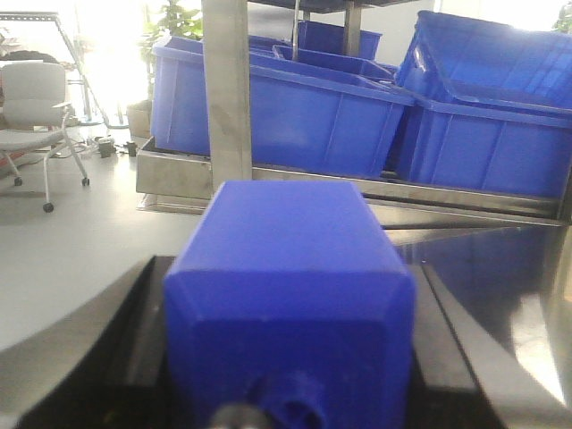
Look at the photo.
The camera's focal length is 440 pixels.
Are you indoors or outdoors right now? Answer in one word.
Indoors
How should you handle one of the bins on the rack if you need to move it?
I should grip it firmly by the rim and keep it level so that anything inside doesn't spill.
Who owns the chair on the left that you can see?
I can't tell who owns the chair just from looking at it.
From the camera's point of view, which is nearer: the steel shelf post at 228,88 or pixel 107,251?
The steel shelf post at 228,88
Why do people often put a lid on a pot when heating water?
A lid keeps heat and steam in, so the water boils sooner.
